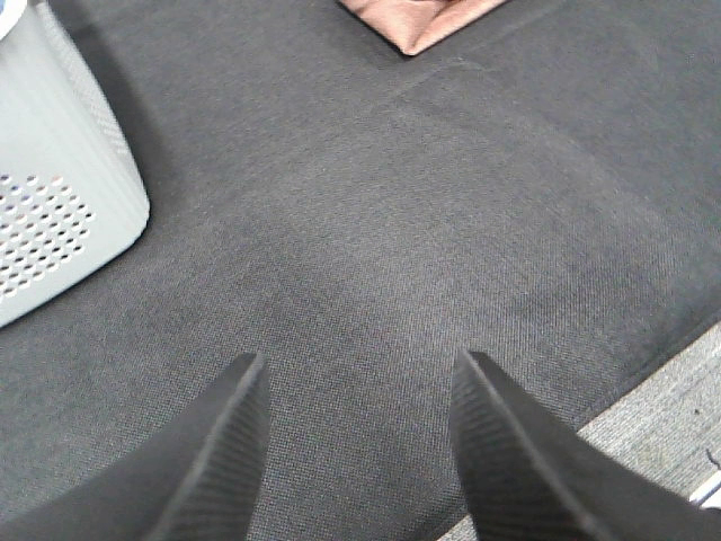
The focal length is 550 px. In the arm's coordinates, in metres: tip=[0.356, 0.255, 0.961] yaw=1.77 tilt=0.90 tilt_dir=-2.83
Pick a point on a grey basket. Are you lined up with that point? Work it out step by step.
Grey basket: at (56, 215)
Spot straight below the gripper: (399, 502)
Gap right in the image ~ -0.213 m
Gap up in the image ~ 0.163 m
Image right, in the arm's axes = (cos(yaw), sin(yaw)) = (cos(1.77), sin(1.77)) = (-0.198, 0.980)
Image up, in the arm's axes = (-sin(yaw), cos(yaw)) = (-0.980, -0.198)
Move = gap right * image right + gap up * image up = -0.213 * (-0.198, 0.980) + 0.163 * (-0.980, -0.198) = (-0.118, -0.241) m
Goal = tip + move = (0.356, 0.255) + (-0.118, -0.241) = (0.238, 0.014) m
Length of the move = sqrt((-0.118)**2 + (-0.241)**2) = 0.268 m
Lined up (within 0.02 m)? 0.268 >= 0.02, so no
